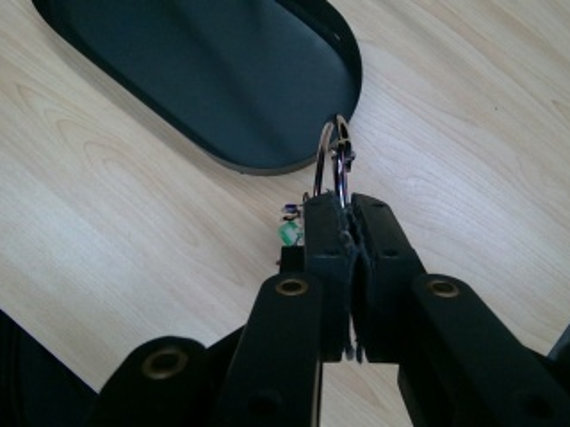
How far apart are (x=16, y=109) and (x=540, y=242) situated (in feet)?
1.475

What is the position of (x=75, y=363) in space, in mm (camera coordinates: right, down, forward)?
(-161, 116, 308)

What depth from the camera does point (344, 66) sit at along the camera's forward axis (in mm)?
327

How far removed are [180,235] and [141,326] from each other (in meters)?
0.077

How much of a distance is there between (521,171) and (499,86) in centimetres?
7.8

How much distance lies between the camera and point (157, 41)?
1.100ft

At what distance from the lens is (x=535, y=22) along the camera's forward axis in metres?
0.331

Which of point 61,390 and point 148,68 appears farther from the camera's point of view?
point 61,390

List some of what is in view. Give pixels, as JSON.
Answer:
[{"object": "ring", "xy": [335, 153]}]

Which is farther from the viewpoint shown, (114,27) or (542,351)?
(114,27)

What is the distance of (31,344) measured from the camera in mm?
391

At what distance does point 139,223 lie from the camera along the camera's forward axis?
1.045 ft

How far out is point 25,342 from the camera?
392 millimetres

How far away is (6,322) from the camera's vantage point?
1.280ft

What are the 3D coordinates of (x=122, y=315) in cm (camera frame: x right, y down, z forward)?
(-12.7, 8.0, 31.0)

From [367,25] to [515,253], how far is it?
23.3 cm

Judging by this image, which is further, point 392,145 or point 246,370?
point 392,145

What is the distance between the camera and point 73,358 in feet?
1.011
